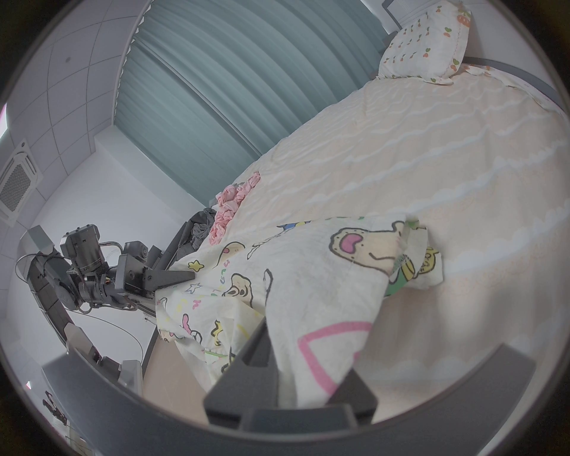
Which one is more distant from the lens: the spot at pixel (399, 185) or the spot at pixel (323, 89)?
The spot at pixel (323, 89).
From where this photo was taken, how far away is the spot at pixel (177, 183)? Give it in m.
2.28 m.
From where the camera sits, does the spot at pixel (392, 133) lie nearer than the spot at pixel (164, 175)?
Yep.
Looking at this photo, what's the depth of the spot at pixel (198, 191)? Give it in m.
2.31 m.
